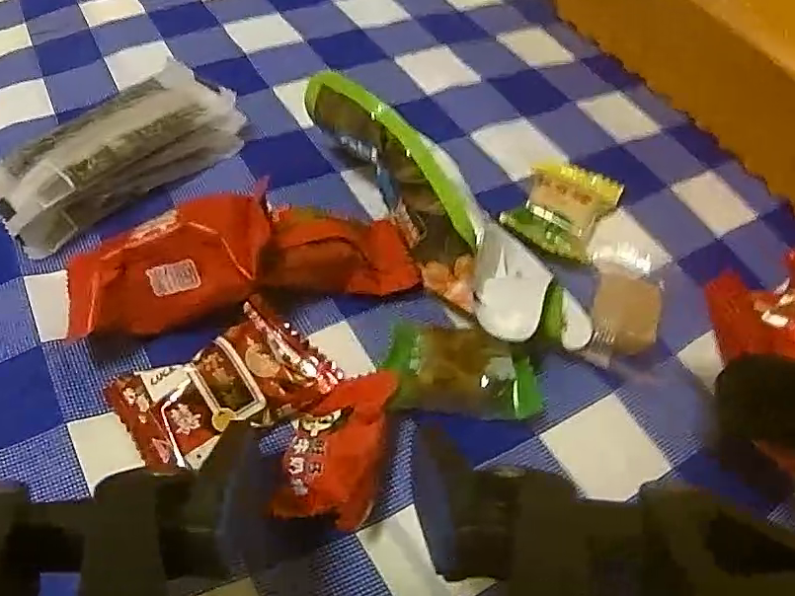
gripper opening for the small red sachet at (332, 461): 2 cm
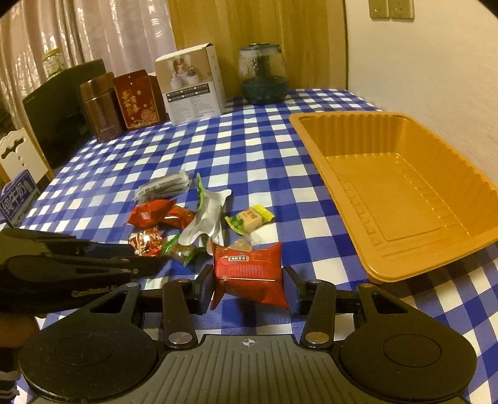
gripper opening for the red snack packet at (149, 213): 3 cm
